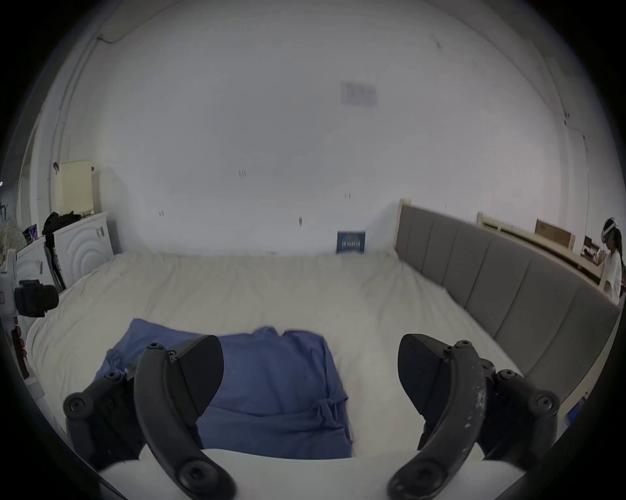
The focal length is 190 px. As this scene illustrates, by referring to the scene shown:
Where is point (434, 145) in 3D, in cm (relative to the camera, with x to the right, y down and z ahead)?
(81.4, -70.8, 93.4)

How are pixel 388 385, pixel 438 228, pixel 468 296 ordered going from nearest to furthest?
pixel 388 385, pixel 468 296, pixel 438 228

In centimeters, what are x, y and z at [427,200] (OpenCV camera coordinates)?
(76.8, -33.8, 106.5)

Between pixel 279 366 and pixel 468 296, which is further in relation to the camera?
pixel 468 296

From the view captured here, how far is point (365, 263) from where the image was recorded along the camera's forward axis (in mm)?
915

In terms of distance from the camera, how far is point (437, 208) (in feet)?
3.56

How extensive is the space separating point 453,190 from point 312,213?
1.03 metres

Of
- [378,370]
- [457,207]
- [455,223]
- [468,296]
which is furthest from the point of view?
[457,207]

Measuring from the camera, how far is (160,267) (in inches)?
30.22

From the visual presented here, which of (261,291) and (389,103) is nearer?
(261,291)

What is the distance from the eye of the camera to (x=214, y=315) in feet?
1.65

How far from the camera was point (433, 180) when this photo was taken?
101.9cm

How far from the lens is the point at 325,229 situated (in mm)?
1099

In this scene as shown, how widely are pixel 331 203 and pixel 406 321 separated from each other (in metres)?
0.77

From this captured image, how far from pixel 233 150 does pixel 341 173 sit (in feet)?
2.11

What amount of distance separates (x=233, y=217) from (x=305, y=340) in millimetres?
878

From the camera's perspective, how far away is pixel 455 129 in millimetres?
882

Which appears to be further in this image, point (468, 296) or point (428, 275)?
point (428, 275)

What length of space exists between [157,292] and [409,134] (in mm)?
1568

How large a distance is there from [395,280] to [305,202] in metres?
0.64

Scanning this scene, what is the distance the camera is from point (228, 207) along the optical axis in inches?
39.89

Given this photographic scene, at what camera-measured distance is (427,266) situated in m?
0.71

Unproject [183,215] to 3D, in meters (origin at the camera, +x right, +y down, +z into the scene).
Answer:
(-0.842, -0.230, 1.003)
